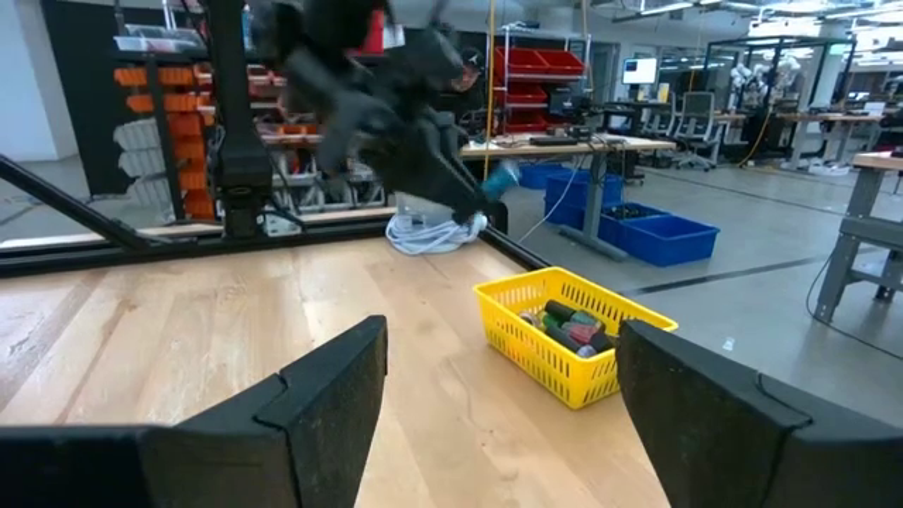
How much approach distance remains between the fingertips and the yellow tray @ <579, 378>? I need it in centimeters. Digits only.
19.3
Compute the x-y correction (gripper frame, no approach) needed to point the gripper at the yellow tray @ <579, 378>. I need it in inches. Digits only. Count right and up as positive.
3.3, -5.9
